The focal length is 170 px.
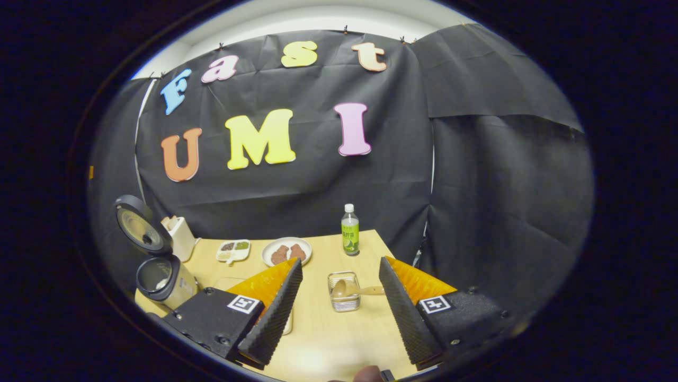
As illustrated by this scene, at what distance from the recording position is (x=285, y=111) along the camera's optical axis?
733mm

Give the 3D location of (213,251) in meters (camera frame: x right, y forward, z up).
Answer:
(-0.589, 0.593, -0.301)

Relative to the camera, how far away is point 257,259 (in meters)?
0.58

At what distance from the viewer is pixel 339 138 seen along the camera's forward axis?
80.9 cm

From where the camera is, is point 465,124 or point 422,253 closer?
point 465,124

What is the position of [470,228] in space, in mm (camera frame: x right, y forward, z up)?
(676, 676, -200)

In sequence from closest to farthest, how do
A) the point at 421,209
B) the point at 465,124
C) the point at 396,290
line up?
the point at 396,290
the point at 465,124
the point at 421,209

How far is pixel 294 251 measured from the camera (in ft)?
2.07

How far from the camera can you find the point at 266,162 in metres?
0.77

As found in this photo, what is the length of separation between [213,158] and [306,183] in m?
0.53

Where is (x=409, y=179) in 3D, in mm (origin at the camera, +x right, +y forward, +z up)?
(396, 902, 98)

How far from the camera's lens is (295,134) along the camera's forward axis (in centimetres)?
77.4

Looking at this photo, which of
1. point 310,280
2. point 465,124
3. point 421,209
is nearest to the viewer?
point 310,280

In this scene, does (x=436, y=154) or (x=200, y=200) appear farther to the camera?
(x=436, y=154)

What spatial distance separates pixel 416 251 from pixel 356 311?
2.906 ft

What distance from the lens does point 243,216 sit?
79.6cm

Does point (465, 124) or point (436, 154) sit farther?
point (436, 154)

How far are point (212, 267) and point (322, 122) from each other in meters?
0.91

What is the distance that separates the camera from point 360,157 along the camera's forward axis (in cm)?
84.8

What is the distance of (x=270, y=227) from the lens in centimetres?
84.6

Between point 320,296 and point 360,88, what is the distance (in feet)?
3.53

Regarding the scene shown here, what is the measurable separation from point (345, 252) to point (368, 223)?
0.35 m

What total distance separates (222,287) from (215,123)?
0.86 m
